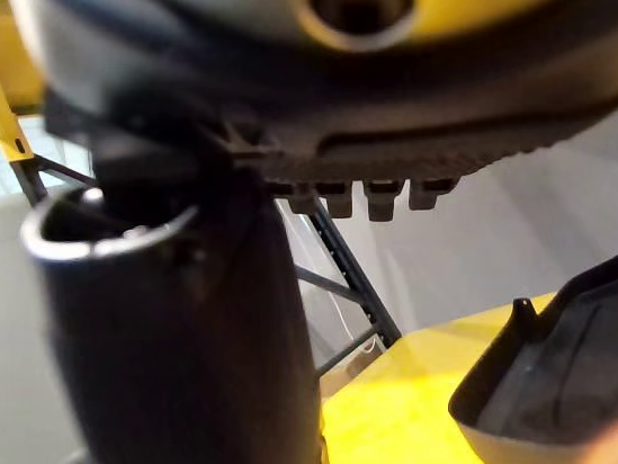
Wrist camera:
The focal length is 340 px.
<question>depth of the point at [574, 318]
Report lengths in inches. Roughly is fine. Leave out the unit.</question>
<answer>12</answer>
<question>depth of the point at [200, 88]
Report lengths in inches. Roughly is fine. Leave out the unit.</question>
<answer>2</answer>
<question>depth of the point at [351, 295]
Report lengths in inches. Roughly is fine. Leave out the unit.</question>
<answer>31</answer>
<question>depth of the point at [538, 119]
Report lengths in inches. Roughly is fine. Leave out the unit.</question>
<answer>2</answer>
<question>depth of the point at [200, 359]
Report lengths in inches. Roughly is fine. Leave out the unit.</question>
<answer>2</answer>
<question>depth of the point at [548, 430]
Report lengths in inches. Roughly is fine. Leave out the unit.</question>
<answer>8</answer>
